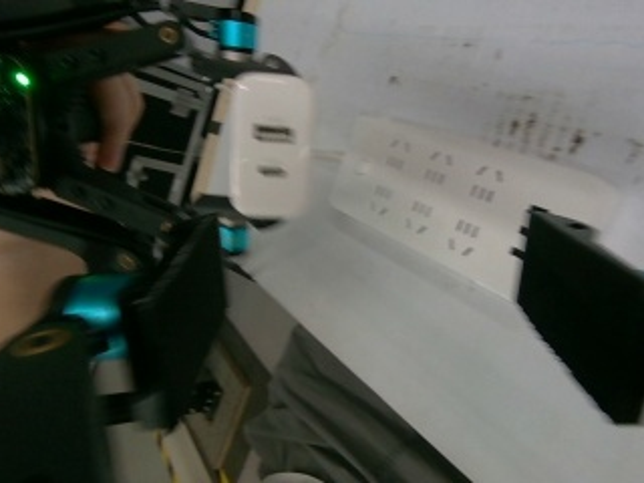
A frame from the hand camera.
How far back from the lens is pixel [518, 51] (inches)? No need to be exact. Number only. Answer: 12
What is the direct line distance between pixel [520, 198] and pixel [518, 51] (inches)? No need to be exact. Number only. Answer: 5
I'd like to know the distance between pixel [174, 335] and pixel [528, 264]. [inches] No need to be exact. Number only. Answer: 3
